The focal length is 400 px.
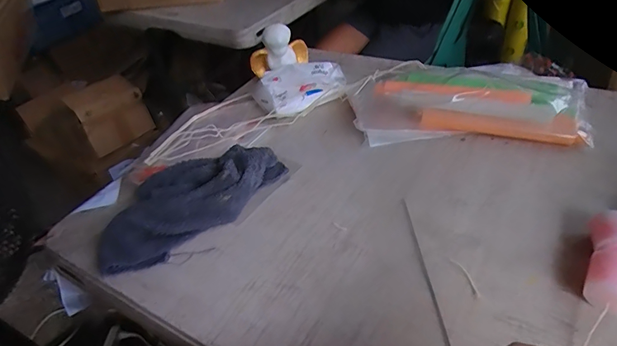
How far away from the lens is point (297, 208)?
45.7 cm

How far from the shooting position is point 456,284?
1.195 ft

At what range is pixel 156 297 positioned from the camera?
1.284 feet

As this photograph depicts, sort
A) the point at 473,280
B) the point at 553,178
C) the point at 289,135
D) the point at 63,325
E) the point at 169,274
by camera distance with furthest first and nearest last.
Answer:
the point at 63,325 → the point at 289,135 → the point at 553,178 → the point at 169,274 → the point at 473,280

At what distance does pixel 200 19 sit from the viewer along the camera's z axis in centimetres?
102.1

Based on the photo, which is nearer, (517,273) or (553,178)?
(517,273)

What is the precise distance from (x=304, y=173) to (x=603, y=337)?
336 mm

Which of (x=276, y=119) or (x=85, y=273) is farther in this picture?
(x=276, y=119)

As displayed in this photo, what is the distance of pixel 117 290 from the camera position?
0.401 metres

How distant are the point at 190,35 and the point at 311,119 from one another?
0.633 m

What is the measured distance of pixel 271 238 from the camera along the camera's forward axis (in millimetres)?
429

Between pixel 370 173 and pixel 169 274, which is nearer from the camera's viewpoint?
pixel 169 274

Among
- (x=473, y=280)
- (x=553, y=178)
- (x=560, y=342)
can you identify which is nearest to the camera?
(x=560, y=342)

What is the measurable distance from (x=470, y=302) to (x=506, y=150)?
23.5 centimetres

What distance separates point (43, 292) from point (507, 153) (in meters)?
1.455

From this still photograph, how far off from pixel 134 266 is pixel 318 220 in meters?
0.200

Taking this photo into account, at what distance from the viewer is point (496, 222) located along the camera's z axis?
16.45 inches

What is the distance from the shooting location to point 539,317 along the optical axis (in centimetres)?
33.5

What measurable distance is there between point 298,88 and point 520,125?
1.044ft

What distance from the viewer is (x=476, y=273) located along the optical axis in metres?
0.374

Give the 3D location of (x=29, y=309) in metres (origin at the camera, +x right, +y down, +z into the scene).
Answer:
(-0.903, 0.443, 1.285)

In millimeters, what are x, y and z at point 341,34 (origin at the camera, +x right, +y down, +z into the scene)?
(106, -442, 1260)

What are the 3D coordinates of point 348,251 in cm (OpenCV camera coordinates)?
(4.1, 8.2, 40.9)
